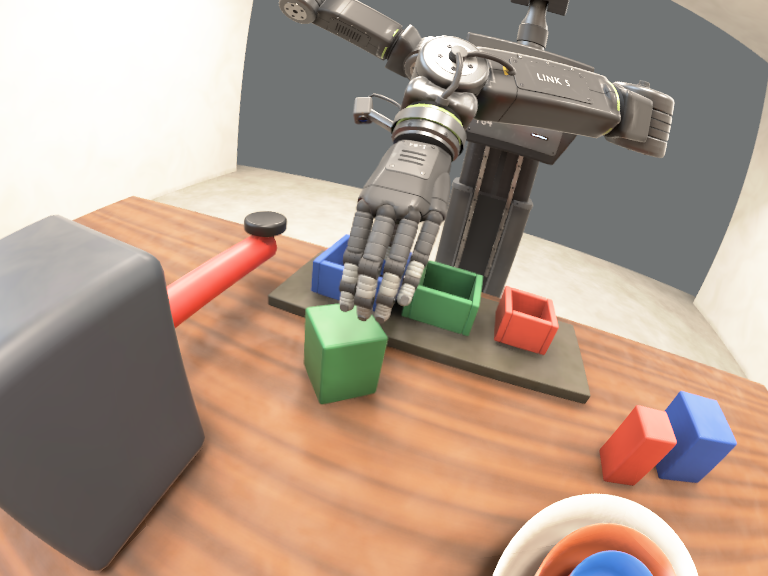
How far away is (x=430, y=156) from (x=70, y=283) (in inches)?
9.96

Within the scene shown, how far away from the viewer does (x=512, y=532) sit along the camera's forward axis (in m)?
0.224

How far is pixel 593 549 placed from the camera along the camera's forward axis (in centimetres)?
18.2

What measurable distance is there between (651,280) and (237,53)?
17.712ft

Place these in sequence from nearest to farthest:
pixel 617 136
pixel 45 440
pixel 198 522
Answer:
pixel 45 440, pixel 198 522, pixel 617 136

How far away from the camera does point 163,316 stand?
0.173 metres

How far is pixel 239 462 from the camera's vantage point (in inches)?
9.71

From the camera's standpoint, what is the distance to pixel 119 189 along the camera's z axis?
241.2cm

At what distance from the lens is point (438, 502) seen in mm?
246

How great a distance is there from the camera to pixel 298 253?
0.576 metres

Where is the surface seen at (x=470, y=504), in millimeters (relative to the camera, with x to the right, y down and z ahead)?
(71, 179, 247)

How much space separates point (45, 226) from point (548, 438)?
482mm

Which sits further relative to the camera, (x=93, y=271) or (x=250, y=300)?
(x=250, y=300)

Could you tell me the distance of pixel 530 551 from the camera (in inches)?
7.59

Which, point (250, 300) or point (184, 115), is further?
point (184, 115)

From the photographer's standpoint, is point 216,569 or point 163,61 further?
point 163,61

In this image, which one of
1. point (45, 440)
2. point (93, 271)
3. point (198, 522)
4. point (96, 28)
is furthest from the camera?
point (96, 28)

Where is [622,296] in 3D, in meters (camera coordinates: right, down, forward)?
(2.150, 0.077, 2.668)

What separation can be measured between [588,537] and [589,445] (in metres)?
0.149

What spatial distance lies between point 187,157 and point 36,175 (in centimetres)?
171.0

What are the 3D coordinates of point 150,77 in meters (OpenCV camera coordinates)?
(-2.071, -1.867, 2.240)

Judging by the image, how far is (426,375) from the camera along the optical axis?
377 mm

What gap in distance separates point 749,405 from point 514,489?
581 mm
